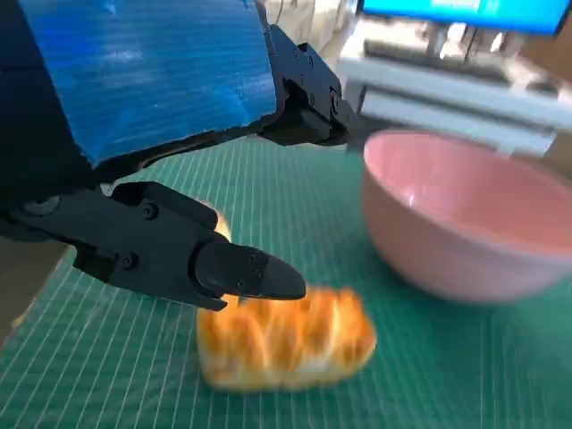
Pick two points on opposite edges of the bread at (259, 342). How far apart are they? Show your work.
Actual size ≈ 10.2 cm
Endpoints: (197, 348), (375, 331)
Size in the image = sqrt((375 - 197)^2 + (348 - 331)^2) = 179 px
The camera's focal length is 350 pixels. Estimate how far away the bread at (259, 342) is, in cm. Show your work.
Distance = focal length * actual size / size in the image = 350 * 10.2 / 179 = 19.9 cm
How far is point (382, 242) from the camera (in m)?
0.289
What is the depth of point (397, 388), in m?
0.224
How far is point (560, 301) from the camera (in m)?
0.321
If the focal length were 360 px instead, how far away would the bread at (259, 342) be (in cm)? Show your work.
Distance = focal length * actual size / size in the image = 360 * 10.2 / 179 = 20.5 cm
